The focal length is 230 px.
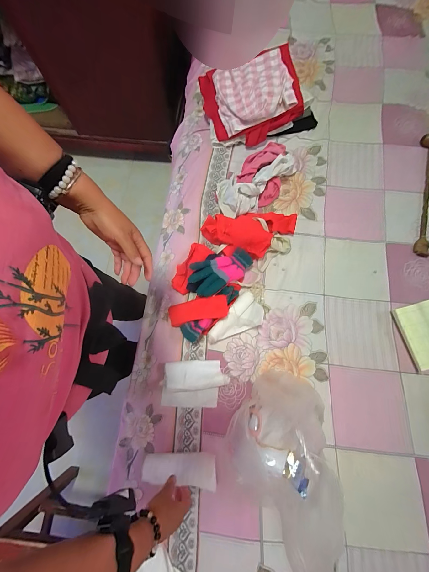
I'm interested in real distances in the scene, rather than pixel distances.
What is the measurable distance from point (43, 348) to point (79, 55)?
1.51 metres

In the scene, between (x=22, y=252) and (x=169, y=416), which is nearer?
(x=22, y=252)

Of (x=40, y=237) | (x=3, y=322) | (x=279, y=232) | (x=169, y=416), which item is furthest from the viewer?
(x=279, y=232)

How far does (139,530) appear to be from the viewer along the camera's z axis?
1.174 feet

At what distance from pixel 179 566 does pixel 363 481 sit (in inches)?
18.74

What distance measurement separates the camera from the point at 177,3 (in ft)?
2.26

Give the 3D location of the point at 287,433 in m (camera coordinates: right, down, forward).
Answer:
(0.174, 0.352, 0.556)

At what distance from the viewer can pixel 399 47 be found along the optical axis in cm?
93.5

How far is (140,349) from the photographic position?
0.66 m

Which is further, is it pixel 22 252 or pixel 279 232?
pixel 279 232

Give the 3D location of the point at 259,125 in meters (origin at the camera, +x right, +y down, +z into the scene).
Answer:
(0.149, -0.529, 0.769)

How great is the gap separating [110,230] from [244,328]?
430mm

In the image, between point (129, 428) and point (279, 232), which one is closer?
point (129, 428)

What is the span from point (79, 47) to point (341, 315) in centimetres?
157.6

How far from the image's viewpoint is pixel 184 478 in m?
0.52

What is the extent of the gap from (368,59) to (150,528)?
1530 mm

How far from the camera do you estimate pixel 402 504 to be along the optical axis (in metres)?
0.56

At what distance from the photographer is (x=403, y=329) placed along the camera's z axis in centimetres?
67.8

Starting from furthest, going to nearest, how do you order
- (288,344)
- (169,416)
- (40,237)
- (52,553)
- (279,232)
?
(279,232)
(288,344)
(169,416)
(52,553)
(40,237)

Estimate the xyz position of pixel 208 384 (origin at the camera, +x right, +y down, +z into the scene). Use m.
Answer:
(-0.016, 0.258, 0.610)

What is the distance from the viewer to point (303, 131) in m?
0.84

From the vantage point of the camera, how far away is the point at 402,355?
2.174ft

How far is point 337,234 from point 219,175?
44.3 centimetres
